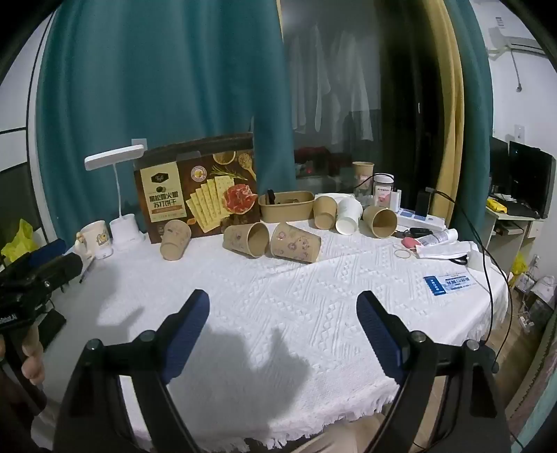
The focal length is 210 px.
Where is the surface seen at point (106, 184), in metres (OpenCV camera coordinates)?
(-0.583, -0.164, 0.522)

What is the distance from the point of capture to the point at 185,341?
0.077 meters

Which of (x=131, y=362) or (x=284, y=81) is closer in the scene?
(x=131, y=362)

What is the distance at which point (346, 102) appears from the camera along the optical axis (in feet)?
3.931

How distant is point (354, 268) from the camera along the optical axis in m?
0.396

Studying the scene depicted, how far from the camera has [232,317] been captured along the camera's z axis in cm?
30.6

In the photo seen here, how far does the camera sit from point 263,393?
0.192 meters

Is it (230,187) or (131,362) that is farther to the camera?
(230,187)

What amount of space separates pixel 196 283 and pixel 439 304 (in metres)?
0.444

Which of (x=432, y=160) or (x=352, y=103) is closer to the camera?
(x=432, y=160)

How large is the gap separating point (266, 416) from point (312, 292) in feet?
0.716

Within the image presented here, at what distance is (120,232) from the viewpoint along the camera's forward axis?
1.709 feet

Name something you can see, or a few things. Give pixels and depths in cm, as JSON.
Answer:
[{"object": "blue card", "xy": [449, 284], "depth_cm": 30.3}]

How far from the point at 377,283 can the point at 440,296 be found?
125 millimetres

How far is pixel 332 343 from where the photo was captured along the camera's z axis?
0.252 m

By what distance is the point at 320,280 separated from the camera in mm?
375

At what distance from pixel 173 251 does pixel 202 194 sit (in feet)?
0.542

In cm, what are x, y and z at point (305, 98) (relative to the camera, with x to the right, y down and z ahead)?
(14.6, -81.6, 110.7)
